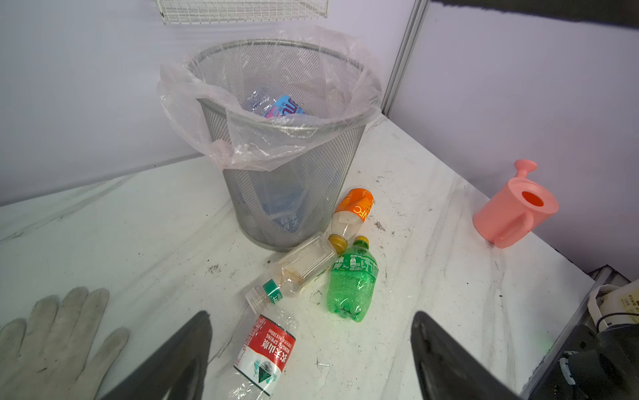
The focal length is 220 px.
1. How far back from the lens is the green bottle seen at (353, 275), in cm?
The green bottle seen at (353, 275) sits about 38.3 centimeters away.
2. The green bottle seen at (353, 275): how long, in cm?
Probably 14.7 centimeters.
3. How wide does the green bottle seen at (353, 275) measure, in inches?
I'd put it at 3.0 inches.
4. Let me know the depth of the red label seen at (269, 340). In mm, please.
I'd estimate 299 millimeters.
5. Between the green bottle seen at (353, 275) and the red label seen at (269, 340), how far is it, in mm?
161 millimeters
